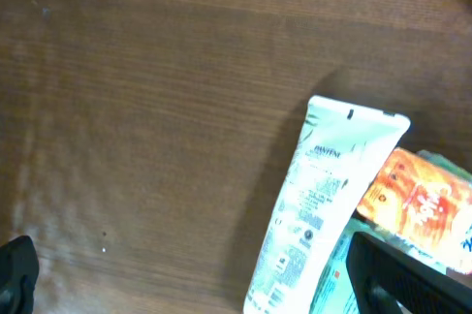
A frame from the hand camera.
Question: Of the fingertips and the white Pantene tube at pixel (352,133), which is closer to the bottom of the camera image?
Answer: The fingertips

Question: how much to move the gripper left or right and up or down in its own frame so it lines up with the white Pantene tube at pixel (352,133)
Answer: 11.6 cm to the right and 2.4 cm down

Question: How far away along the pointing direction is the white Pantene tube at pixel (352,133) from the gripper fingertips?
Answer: Approximately 13.9 cm

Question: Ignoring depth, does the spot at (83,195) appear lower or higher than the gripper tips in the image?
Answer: Higher

